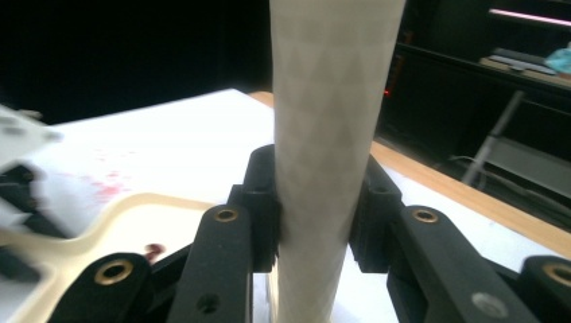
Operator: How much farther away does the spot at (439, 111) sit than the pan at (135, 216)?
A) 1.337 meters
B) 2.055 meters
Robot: A
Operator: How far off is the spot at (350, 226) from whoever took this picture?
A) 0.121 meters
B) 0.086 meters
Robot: B
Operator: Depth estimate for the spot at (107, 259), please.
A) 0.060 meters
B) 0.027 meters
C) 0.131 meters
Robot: A
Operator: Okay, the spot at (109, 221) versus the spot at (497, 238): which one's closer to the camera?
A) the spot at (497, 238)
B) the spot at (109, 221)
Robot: B
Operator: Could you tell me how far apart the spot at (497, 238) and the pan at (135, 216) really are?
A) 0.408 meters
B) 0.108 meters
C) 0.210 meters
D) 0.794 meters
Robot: A
